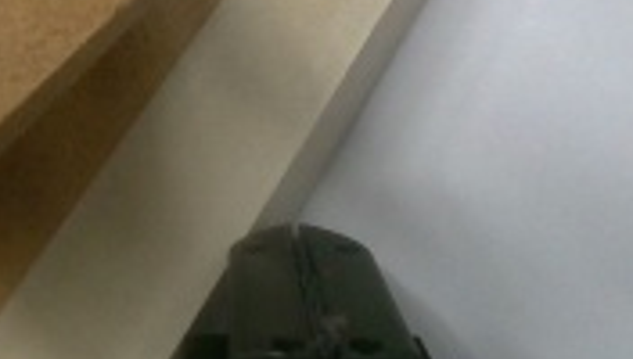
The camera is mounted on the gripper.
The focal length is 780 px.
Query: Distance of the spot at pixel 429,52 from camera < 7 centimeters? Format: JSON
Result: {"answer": false}
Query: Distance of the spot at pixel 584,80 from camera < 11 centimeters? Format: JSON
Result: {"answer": false}
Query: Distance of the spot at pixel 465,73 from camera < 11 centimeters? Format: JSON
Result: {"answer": false}
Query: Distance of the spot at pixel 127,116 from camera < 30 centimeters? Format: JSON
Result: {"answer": true}
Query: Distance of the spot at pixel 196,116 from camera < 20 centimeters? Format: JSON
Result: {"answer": true}
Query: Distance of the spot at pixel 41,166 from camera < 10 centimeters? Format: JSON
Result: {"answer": false}
